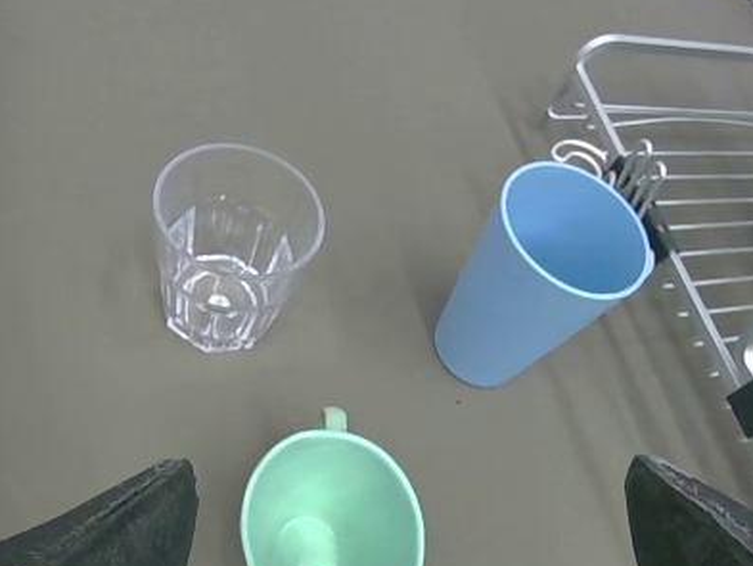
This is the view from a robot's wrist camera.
### If you flipped this picture across its vertical axis, on which side of the teal-green mug would the blue tumbler be: right or left?
Left.

### Which way, left or right, should the view swing so the shot moves off the blue tumbler and onto the teal-green mug?
Left.

